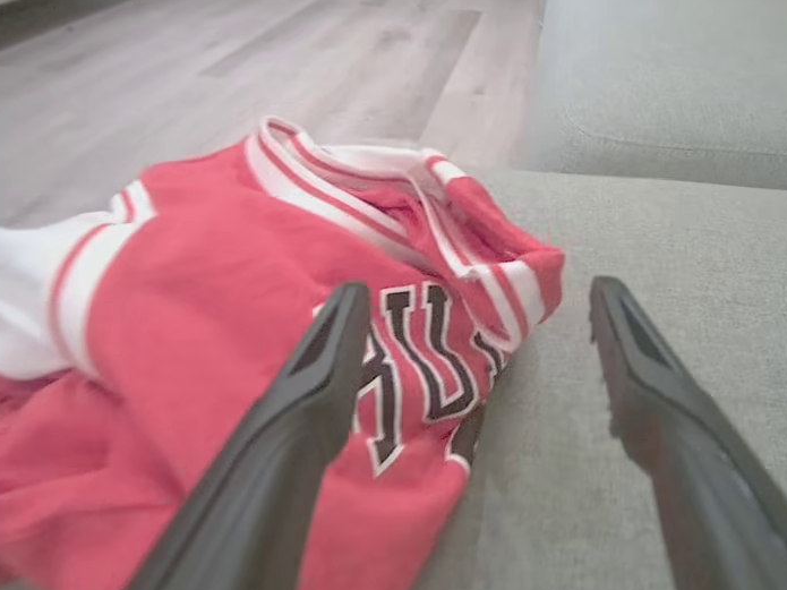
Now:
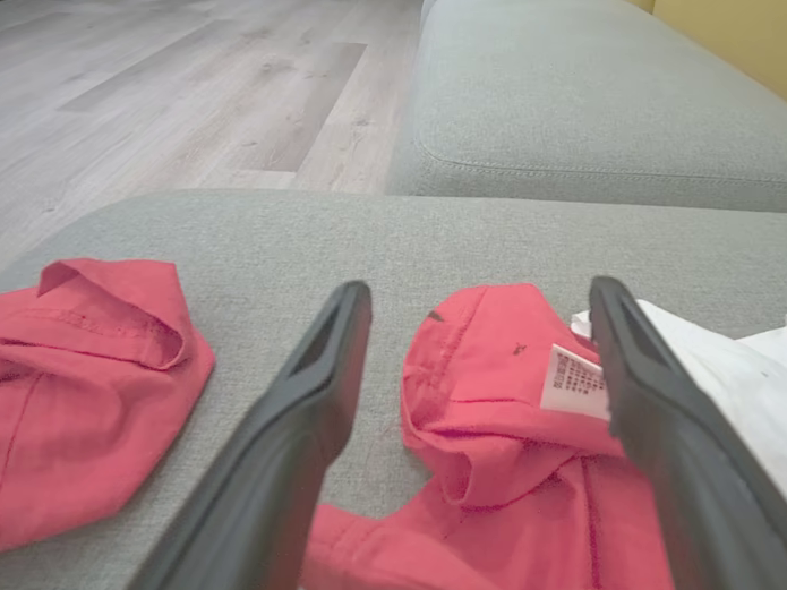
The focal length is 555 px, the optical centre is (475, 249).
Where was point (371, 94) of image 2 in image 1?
[488, 63]
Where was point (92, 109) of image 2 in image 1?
[227, 74]
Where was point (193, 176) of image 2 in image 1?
[320, 141]
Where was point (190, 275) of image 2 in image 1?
hidden
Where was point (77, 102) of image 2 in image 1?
[214, 68]
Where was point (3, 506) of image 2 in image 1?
hidden
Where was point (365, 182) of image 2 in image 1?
[484, 153]
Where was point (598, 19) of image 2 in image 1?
out of view
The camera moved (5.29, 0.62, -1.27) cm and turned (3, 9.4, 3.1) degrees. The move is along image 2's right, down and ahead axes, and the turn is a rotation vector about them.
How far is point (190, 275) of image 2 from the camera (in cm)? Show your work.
Same point in image 1: hidden, so can't triangulate
Estimated depth ≈ 31.5 cm
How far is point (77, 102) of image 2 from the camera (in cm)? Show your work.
Same point in image 1: (214, 68)
Lens distortion: too large to triangulate
Estimated depth ≈ 153.0 cm
